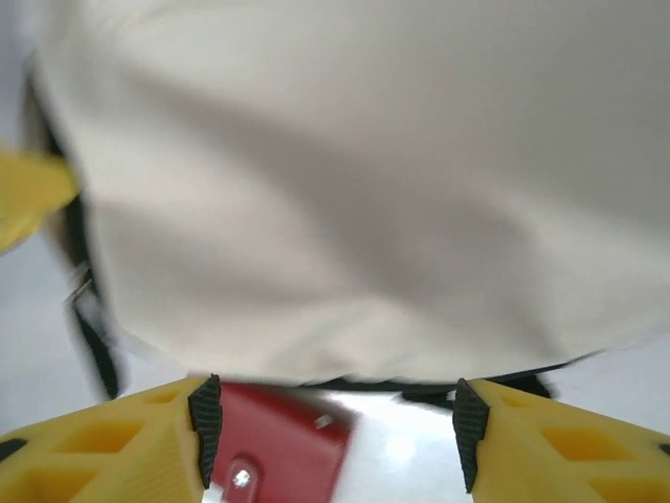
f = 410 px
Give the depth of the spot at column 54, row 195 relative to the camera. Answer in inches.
Measured from the camera, the spot at column 54, row 195 is 7.0 inches away.
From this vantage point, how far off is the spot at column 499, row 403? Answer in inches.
The distance between the lens and the spot at column 499, row 403 is 3.0 inches.
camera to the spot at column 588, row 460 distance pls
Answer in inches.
The image puts the spot at column 588, row 460 at a depth of 2.6 inches.
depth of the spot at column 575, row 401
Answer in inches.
Along the camera's viewing axis, the spot at column 575, row 401 is 7.4 inches out.
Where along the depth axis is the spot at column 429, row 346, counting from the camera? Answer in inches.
The spot at column 429, row 346 sits 6.7 inches from the camera.
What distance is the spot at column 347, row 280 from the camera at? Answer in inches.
In camera coordinates, the spot at column 347, row 280 has a depth of 6.9 inches.
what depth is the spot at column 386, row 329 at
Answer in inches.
Relative to the camera, the spot at column 386, row 329 sits at a depth of 6.8 inches.
